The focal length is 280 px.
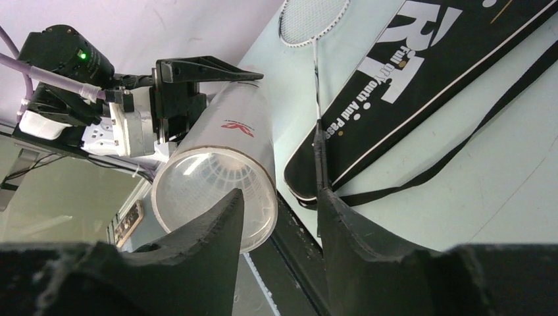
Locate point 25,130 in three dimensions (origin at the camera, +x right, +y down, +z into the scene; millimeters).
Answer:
(-436, -48, 477)

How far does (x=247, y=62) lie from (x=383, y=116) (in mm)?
442

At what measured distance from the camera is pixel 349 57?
0.54m

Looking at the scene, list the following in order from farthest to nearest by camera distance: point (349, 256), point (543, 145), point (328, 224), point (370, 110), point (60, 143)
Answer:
1. point (60, 143)
2. point (370, 110)
3. point (543, 145)
4. point (328, 224)
5. point (349, 256)

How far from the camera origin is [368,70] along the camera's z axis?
492mm

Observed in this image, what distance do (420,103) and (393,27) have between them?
165mm

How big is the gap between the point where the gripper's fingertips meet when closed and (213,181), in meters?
0.04

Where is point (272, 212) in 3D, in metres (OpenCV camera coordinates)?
(-0.005, 0.030, 0.154)

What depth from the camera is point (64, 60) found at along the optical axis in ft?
0.89

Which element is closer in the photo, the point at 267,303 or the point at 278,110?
the point at 267,303

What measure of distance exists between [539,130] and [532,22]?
144 millimetres

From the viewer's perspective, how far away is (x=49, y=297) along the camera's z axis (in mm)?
31

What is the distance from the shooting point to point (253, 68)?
73.1 centimetres

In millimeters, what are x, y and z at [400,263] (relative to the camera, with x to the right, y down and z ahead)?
(19, 17, 44)

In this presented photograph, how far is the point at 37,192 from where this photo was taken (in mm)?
905

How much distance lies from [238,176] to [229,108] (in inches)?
2.87

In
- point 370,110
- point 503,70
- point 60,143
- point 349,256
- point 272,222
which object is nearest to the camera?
point 349,256

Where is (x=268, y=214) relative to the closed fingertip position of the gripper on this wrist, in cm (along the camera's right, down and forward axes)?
(-0.6, 1.3, 0.6)

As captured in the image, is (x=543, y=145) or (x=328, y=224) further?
(x=543, y=145)

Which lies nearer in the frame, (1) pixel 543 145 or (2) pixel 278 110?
(1) pixel 543 145

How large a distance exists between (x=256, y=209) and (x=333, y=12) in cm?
57.6

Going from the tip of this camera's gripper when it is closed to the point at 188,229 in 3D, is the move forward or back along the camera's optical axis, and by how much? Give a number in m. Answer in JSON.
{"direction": "back", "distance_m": 0.060}

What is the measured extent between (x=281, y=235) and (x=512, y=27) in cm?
45.6

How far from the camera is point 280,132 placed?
0.60m

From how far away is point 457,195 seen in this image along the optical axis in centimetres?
36.0

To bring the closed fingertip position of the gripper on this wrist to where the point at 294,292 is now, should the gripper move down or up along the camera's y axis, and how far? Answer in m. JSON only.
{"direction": "down", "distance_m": 0.199}

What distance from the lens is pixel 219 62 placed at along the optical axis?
0.35 m
